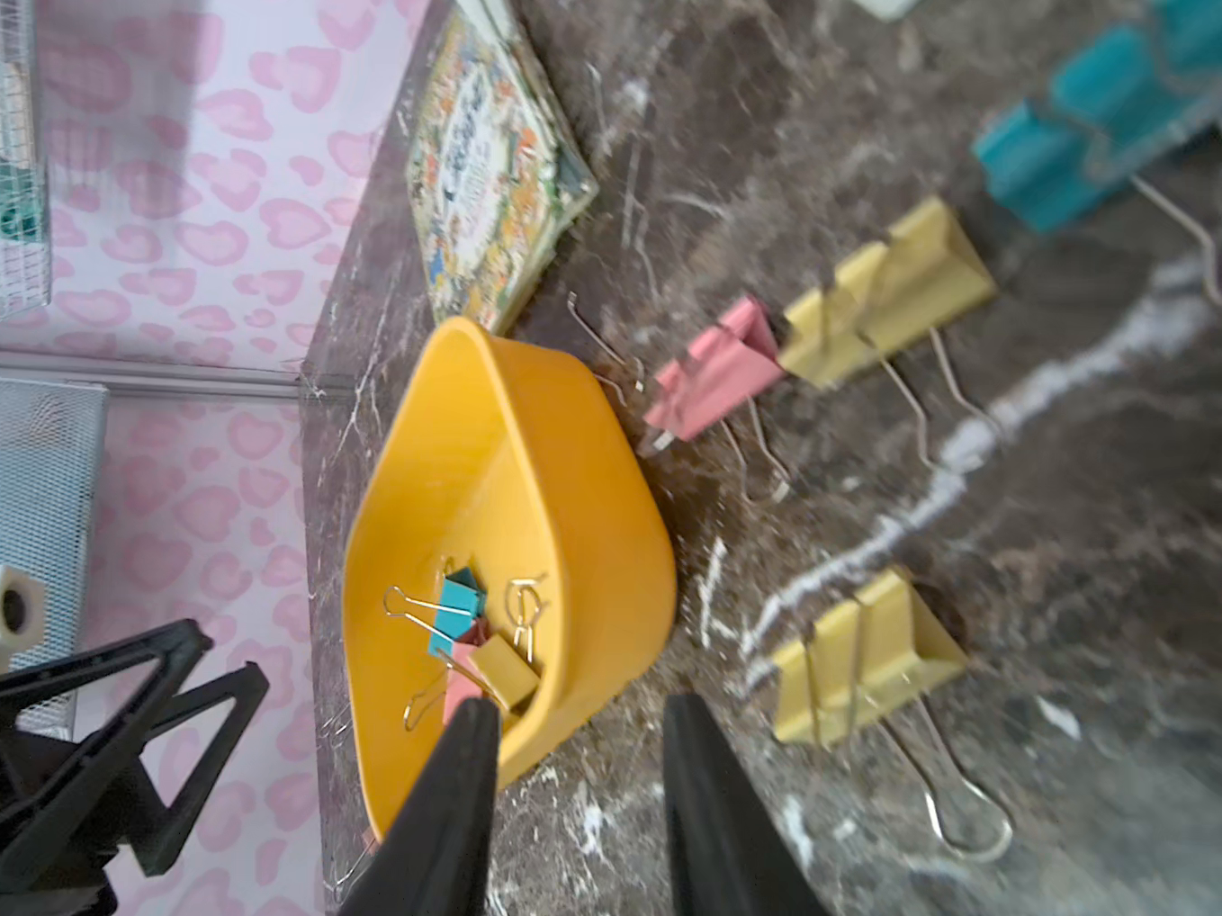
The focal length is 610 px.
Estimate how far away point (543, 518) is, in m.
0.192
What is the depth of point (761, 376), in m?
0.197
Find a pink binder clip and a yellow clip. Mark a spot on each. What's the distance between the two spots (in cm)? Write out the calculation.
Pink binder clip: pixel (730, 368), depth ≈ 19.6 cm
Yellow clip: pixel (910, 282), depth ≈ 14.7 cm
Offset across the image ≈ 3.6 cm
Depth offset = 19.6 - 14.7 = 4.9 cm
Total distance = √(offset across the image² + depth offset²) = √(3.6² + 4.9²) = 6.1 cm
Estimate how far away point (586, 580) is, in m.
0.192
